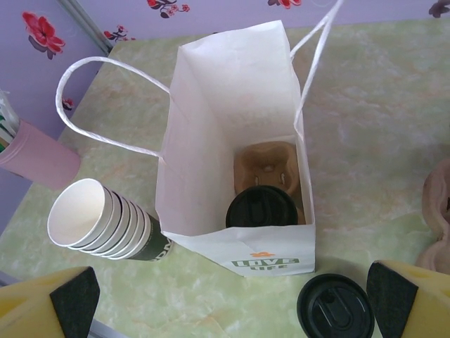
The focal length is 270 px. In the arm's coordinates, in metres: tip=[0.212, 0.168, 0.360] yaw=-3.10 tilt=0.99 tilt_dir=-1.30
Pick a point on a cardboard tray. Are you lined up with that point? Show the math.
Cardboard tray: at (271, 164)
Going straight down, the gripper lands at: (309, 309)
Offset right in the picture ≈ -0.034 m
Offset up in the picture ≈ 0.233 m
Picture right, in the arm's axes = (cos(yaw), sin(yaw)) = (cos(-3.10), sin(-3.10)) = (-0.999, -0.042)
Picture up, in the arm's axes = (-sin(yaw), cos(yaw)) = (0.042, -0.999)
Move = offset right × picture right + offset up × picture up = -0.034 × (-0.999, -0.042) + 0.233 × (0.042, -0.999) = (0.044, -0.231) m
Goal = tip + move = (0.212, 0.168) + (0.044, -0.231) = (0.256, -0.063) m
Length of the move = √(0.044² + (-0.231)²) = 0.235 m
Lined up (within 0.02 m)? 0.235 ≥ 0.02, so no
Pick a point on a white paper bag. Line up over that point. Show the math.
White paper bag: at (239, 92)
Going straight down, the gripper lands at: (309, 309)
Offset right in the picture ≈ -0.039 m
Offset up in the picture ≈ 0.252 m
Picture right, in the arm's axes = (cos(yaw), sin(yaw)) = (cos(-3.10), sin(-3.10)) = (-0.999, -0.042)
Picture up, in the arm's axes = (-sin(yaw), cos(yaw)) = (0.042, -0.999)
Move = offset right × picture right + offset up × picture up = -0.039 × (-0.999, -0.042) + 0.252 × (0.042, -0.999) = (0.050, -0.250) m
Goal = tip + move = (0.212, 0.168) + (0.050, -0.250) = (0.262, -0.082) m
Length of the move = √(0.050² + (-0.250)²) = 0.255 m
Lined up to begin with (within 0.02 m)? 0.255 ≥ 0.02, so no
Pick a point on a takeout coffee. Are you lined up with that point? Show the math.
Takeout coffee: at (261, 207)
Going straight down, the gripper lands at: (309, 309)
Offset right in the picture ≈ -0.032 m
Offset up in the picture ≈ 0.109 m
Picture right, in the arm's axes = (cos(yaw), sin(yaw)) = (cos(-3.10), sin(-3.10)) = (-0.999, -0.042)
Picture up, in the arm's axes = (-sin(yaw), cos(yaw)) = (0.042, -0.999)
Move = offset right × picture right + offset up × picture up = -0.032 × (-0.999, -0.042) + 0.109 × (0.042, -0.999) = (0.037, -0.108) m
Goal = tip + move = (0.212, 0.168) + (0.037, -0.108) = (0.249, 0.060) m
Length of the move = √(0.037² + (-0.108)²) = 0.114 m
Lined up (within 0.02 m)? 0.114 ≥ 0.02, so no
